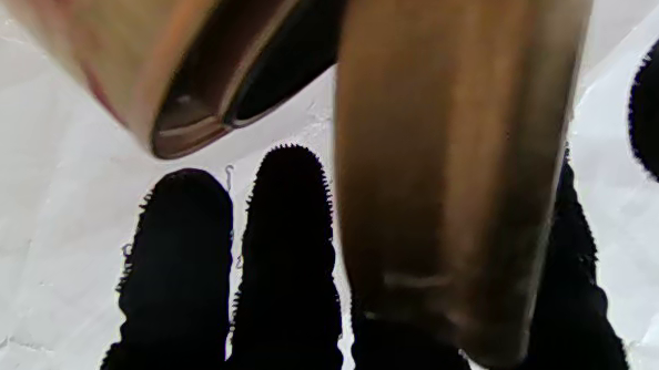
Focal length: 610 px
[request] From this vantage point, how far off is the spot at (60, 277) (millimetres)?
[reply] 267 mm
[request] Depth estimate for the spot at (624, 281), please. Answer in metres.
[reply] 0.282 m
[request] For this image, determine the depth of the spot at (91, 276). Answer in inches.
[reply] 10.5 in
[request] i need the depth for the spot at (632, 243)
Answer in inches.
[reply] 11.3 in
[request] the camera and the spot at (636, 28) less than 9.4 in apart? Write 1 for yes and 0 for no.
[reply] 0
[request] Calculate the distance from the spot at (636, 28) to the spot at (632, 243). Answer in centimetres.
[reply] 11.4 cm
